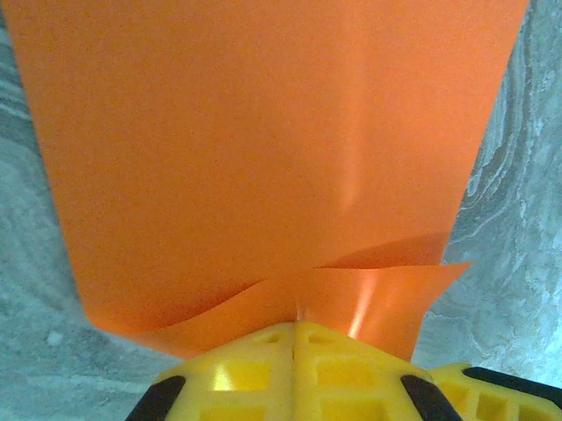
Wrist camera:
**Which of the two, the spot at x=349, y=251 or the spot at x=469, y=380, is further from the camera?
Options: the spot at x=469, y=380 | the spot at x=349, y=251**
the spot at x=469, y=380

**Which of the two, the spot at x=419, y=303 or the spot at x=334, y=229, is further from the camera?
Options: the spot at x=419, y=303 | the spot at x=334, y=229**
the spot at x=419, y=303

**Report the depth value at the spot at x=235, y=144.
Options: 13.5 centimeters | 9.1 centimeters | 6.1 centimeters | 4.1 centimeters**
6.1 centimeters

